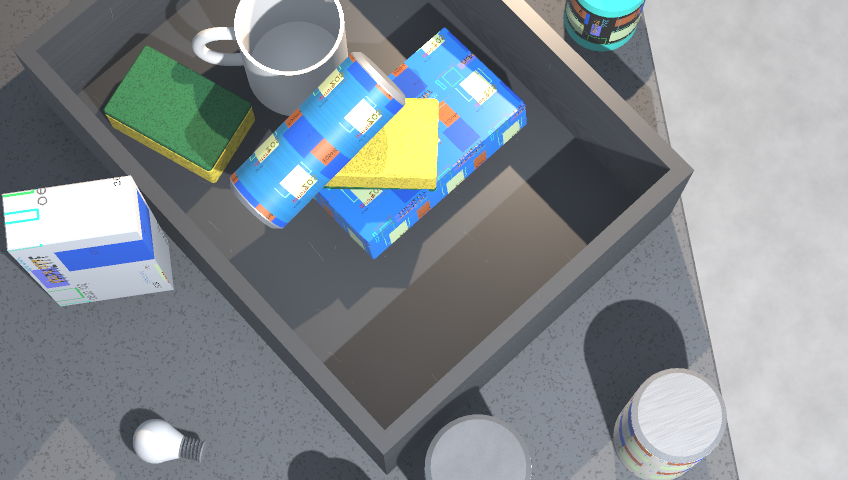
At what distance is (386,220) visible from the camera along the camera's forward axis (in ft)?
4.24

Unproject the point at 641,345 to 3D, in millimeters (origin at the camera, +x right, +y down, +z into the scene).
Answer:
(167, 81, 1322)

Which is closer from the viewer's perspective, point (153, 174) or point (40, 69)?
point (40, 69)

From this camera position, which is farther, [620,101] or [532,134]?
[532,134]

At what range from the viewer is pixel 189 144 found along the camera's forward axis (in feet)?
4.32

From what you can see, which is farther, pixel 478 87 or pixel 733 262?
pixel 733 262

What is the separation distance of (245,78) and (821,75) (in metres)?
1.10

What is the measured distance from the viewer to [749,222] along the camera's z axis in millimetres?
2203

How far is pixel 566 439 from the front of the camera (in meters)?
1.30

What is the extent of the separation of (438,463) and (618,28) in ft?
1.24

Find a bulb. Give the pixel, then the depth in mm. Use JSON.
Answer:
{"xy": [165, 443], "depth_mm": 1273}

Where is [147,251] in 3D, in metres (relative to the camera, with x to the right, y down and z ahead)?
(-0.194, 0.008, 1.212)

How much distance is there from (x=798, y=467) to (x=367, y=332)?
0.97 metres

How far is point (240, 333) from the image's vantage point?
1324 millimetres

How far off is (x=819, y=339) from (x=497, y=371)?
0.97m

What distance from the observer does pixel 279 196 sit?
122.0 cm

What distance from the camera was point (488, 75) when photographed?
1.32 meters

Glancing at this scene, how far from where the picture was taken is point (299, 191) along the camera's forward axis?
1.22 metres

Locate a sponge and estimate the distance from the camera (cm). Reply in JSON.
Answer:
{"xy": [180, 114], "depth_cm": 132.3}
